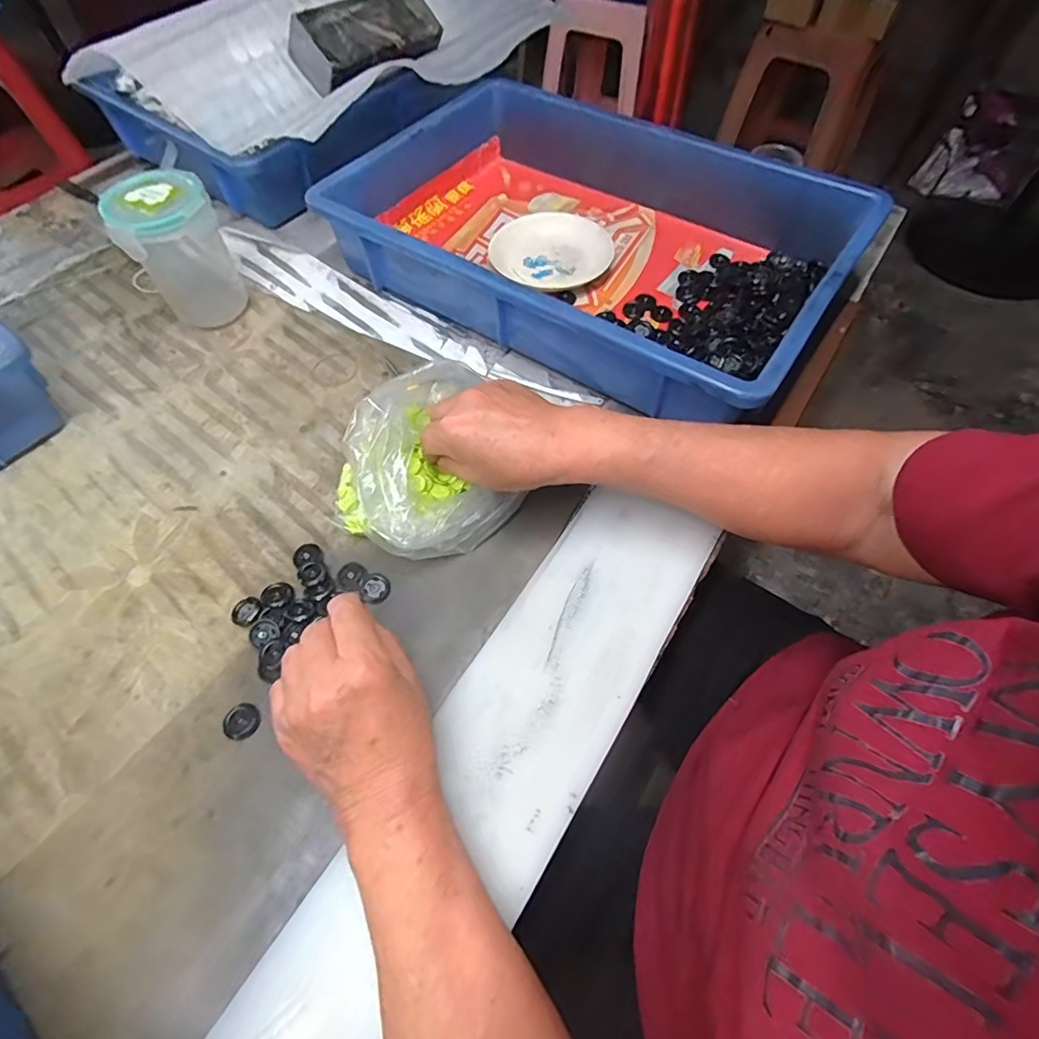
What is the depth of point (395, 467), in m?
0.326
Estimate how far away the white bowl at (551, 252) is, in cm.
54.1
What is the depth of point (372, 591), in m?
0.364
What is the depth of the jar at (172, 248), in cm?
47.7
